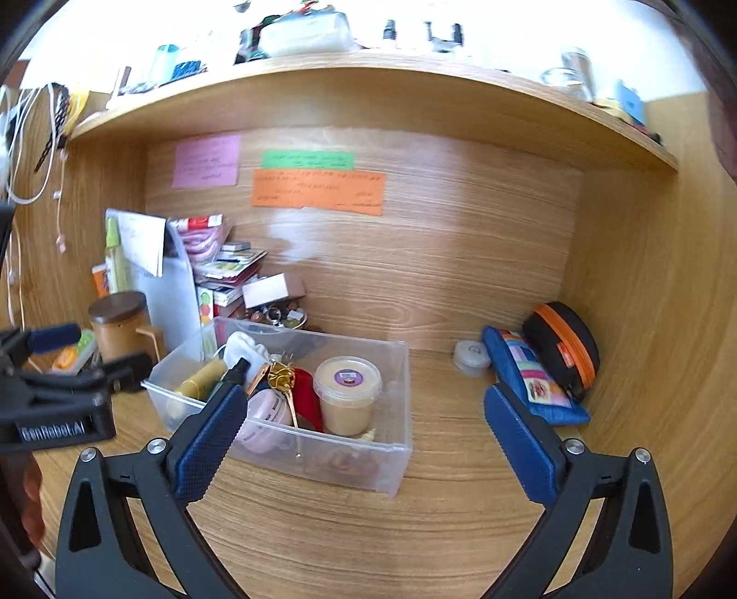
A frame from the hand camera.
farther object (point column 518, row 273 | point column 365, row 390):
point column 518, row 273
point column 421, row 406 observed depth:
33.2 cm
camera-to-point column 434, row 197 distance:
37.1 cm
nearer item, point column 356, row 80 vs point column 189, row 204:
point column 356, row 80
